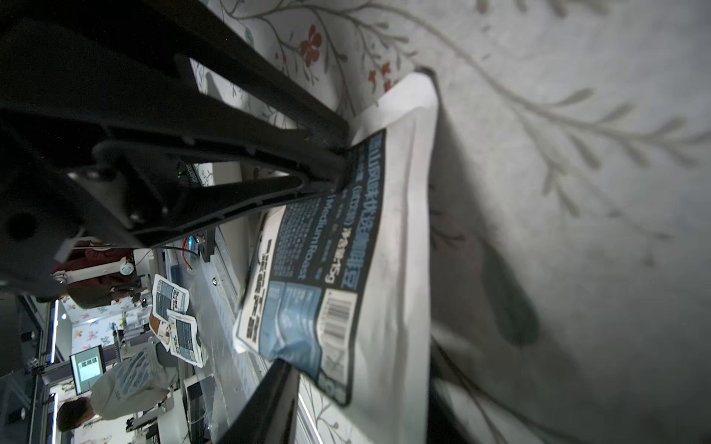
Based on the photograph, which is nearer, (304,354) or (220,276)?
(304,354)

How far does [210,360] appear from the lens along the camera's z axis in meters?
0.41

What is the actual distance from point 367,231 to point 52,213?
8.8 centimetres

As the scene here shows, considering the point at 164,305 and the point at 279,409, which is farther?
the point at 164,305

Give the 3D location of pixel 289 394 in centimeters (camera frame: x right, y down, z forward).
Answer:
(-1.9, 5.4, 8.2)

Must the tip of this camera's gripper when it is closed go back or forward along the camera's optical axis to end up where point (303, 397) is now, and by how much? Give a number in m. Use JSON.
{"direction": "forward", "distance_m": 0.066}

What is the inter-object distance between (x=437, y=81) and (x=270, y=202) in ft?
0.21

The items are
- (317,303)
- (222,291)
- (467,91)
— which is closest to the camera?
(467,91)

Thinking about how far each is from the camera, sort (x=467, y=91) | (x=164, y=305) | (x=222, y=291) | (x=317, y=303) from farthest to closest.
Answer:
(x=164, y=305) → (x=222, y=291) → (x=317, y=303) → (x=467, y=91)

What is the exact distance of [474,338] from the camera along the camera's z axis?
0.233 ft

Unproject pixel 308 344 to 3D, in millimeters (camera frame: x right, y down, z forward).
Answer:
(-12, 40, 84)

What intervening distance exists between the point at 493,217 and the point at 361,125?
5.4 centimetres

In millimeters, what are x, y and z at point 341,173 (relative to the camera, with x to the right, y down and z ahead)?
(-1, -14, 86)

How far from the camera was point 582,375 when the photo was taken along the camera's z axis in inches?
2.13

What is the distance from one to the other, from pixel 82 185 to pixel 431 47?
9.6 centimetres

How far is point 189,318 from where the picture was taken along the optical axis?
1.636 feet

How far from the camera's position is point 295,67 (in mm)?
123

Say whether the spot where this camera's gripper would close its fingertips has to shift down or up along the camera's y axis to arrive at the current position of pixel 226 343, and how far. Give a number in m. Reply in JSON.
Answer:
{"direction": "down", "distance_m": 0.094}

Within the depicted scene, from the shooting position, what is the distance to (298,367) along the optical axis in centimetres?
8.5

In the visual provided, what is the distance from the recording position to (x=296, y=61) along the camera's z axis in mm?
121

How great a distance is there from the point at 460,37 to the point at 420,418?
9.0cm

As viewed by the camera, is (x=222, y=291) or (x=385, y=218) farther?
(x=222, y=291)

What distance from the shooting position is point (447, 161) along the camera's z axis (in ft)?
0.23

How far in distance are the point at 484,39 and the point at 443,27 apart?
0.01m

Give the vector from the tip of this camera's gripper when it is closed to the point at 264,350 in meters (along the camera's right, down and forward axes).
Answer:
(-0.033, -0.002, 0.003)

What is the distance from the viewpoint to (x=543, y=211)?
2.19 inches

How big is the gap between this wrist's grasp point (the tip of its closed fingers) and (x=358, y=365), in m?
0.02
